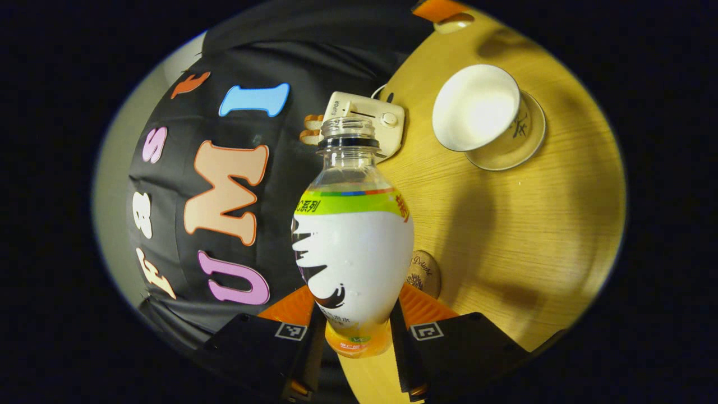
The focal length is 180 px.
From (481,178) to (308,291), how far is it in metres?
0.19

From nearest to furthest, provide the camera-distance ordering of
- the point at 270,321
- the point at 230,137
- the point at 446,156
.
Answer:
the point at 270,321, the point at 446,156, the point at 230,137

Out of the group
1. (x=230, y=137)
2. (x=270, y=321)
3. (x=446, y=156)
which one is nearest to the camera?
(x=270, y=321)

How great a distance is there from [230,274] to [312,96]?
809 mm

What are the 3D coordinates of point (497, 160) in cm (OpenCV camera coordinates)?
(12.4, -4.6, 12.1)

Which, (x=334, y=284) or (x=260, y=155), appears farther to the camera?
(x=260, y=155)

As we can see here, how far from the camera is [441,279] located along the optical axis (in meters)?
0.17

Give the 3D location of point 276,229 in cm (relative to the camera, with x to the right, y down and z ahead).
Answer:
(-28.2, 9.4, 56.8)

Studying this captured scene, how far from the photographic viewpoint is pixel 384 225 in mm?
72

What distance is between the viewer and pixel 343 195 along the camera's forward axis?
7.4cm

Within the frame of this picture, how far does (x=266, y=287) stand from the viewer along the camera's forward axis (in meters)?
0.56

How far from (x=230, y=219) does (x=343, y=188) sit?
60.9cm

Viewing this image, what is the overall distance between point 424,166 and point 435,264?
0.16m

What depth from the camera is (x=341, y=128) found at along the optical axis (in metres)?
0.08

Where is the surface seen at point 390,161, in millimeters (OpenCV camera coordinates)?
(68, -108, 376)

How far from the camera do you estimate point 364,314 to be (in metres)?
0.08

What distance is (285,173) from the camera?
0.56 meters

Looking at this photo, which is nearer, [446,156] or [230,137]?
[446,156]

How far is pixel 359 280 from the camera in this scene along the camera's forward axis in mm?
71

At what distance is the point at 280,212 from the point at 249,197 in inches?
4.81

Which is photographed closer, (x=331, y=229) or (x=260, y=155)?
(x=331, y=229)

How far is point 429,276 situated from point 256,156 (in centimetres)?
60.2

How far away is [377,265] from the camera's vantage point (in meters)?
0.07
